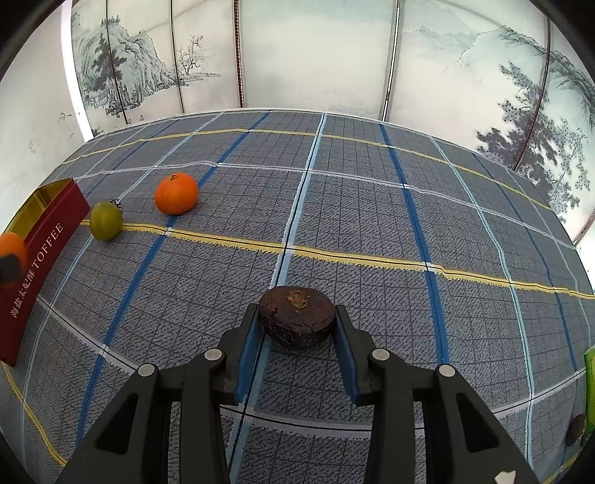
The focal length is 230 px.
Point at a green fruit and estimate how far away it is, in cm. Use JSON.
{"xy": [106, 216], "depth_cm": 14.8}
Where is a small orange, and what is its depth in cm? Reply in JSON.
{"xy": [176, 194], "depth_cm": 16.6}
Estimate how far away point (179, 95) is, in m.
0.838
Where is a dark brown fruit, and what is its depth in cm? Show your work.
Pixel: (296, 316)
Edge pixels: (260, 317), (333, 317)
Span in pixels = 333 - 260 = 73 px
True span ≈ 3.5 cm
Depth = focal length * true span / span in pixels = 230 * 3.5 / 73 = 11.0 cm
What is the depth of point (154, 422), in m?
0.045
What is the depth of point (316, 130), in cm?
30.5
